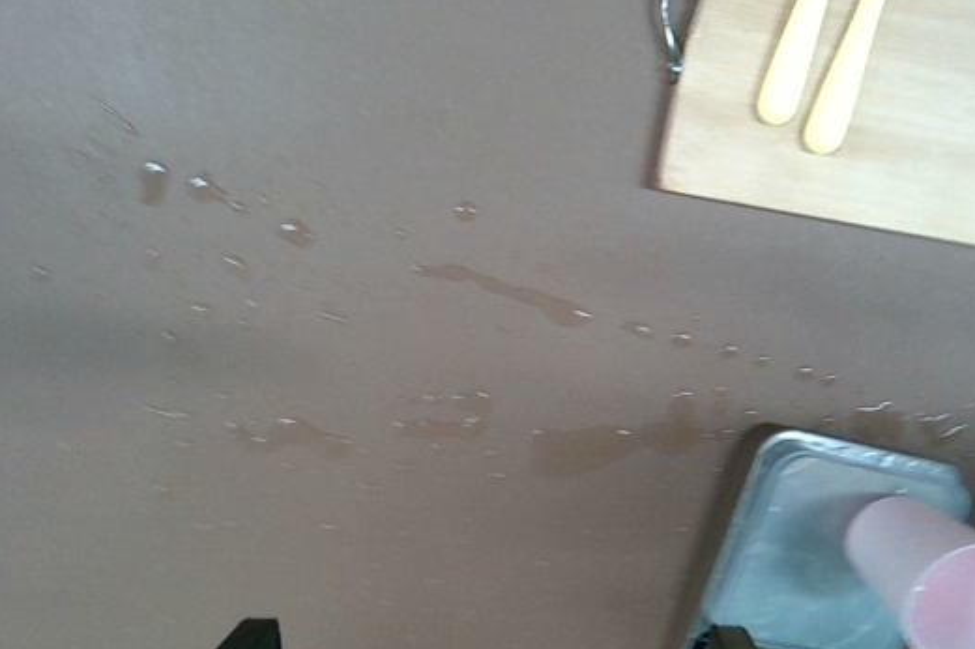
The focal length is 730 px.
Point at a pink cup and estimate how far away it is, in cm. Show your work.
Position in the image: (957, 588)
Edges: (906, 641), (962, 524)
Size in the image = √((962 − 906)² + (641 − 524)²) = 130 px
True size ≈ 7.3 cm
Distance from the camera = focal length × true size / size in the image = 730 × 7.3 / 130 = 41.0 cm
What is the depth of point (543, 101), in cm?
40.9
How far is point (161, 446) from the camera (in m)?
0.46
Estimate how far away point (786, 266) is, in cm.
45.2
